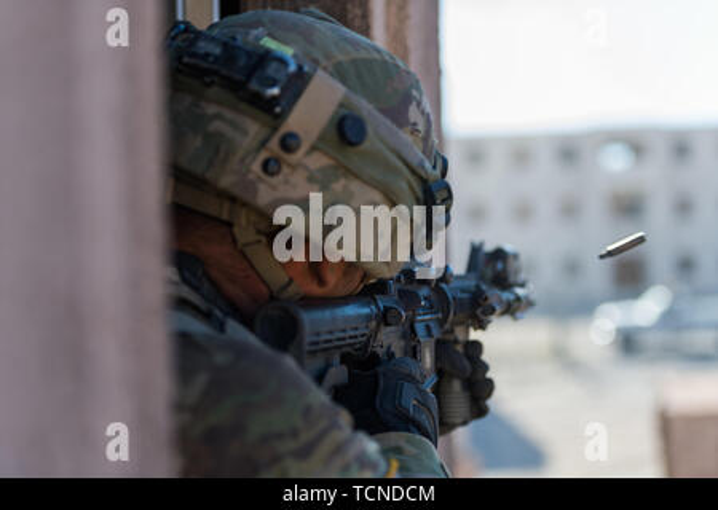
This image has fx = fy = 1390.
Question: Using depth, how far is the helmet chin strap at pixel (240, 235) from the soldier at pixel (241, 268)? No need to be exact. Spell it out.
Answer: four centimetres

Question: Work out how far the tactical glove at pixel (391, 399) is from the camera's viewpoint. No need to be exact. Spell it out.
Answer: one hundred thirty-five centimetres

Question: what's the real distance the camouflage helmet at pixel (295, 128) to the rifle at pixel (399, 322)
No need to be exact. Spell it out.
Answer: thirty-two centimetres

Question: Which object has the greater depth, the rifle or the camouflage helmet?
Answer: the rifle

